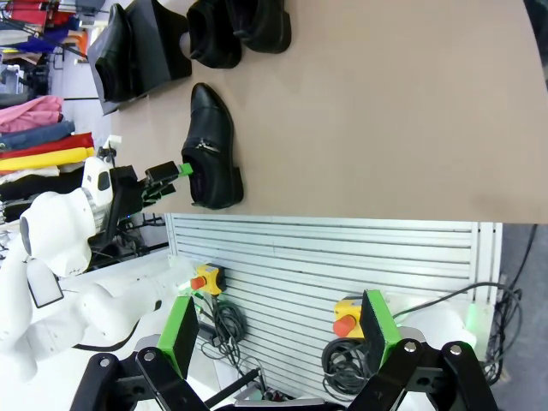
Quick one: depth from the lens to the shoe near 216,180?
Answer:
About 22.9 in from the camera.
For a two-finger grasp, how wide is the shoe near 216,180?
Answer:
About 3.9 in across.
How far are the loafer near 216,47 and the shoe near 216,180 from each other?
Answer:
I'd say 9.9 in.
